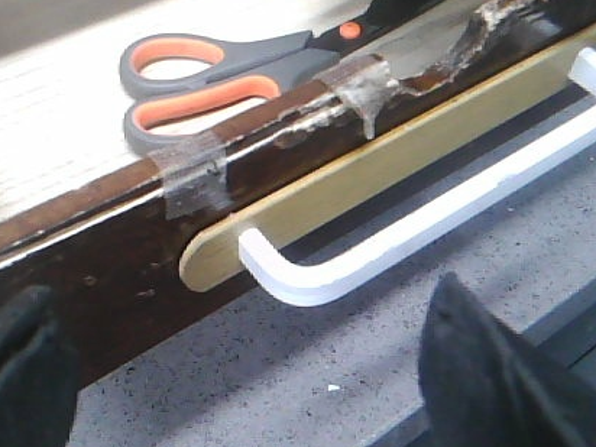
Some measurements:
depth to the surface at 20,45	13.7 inches
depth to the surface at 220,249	8.6 inches
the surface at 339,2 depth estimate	14.7 inches
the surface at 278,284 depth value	8.3 inches
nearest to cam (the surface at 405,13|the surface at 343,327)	The surface at 405,13
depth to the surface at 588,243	15.9 inches
